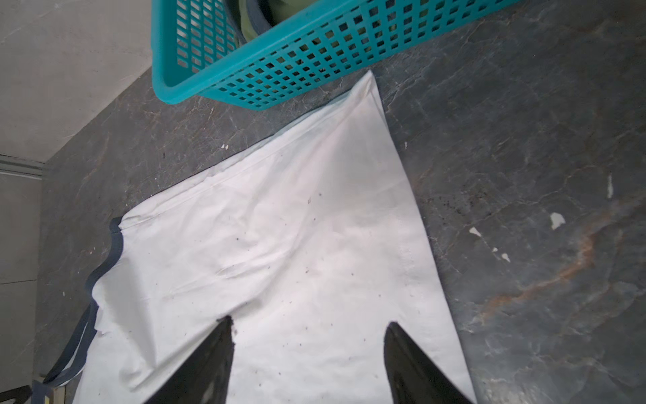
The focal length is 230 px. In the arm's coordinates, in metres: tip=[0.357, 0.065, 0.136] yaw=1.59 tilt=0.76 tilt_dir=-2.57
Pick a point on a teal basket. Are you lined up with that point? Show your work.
Teal basket: at (279, 70)
Where the gripper would land if it went straight down: (368, 282)
Offset right in the image: about -0.055 m
Offset up in the image: about 0.173 m
Image right, in the arm's axes = (cos(yaw), sin(yaw)) = (cos(1.59), sin(1.59)) = (-0.019, 1.000)
Image up, in the arm's axes = (-sin(yaw), cos(yaw)) = (-1.000, -0.019)
Move = offset right * image right + offset up * image up = -0.055 * (-0.019, 1.000) + 0.173 * (-1.000, -0.019) = (-0.172, -0.058) m
Target = tip + move = (0.357, 0.065) + (-0.172, -0.058) = (0.185, 0.007) m
Length of the move = sqrt((-0.172)^2 + (-0.058)^2) = 0.182 m
Lined up (within 0.02 m)? 0.182 >= 0.02, so no
